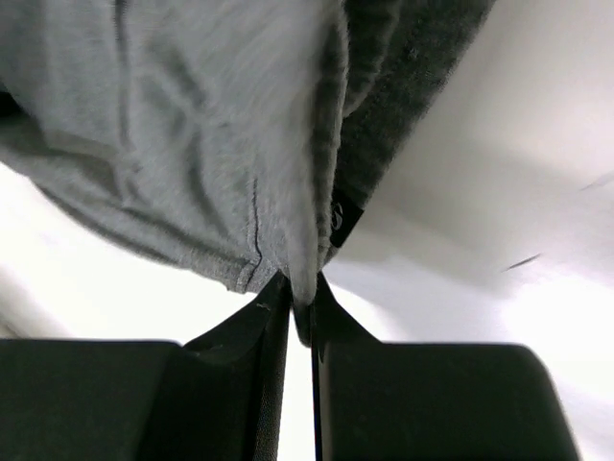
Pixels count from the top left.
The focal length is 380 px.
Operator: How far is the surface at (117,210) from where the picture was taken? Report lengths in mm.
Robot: 211 mm
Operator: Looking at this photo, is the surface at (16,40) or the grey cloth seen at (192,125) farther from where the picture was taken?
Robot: the surface at (16,40)
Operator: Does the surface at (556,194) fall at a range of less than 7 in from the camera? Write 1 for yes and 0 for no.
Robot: 1
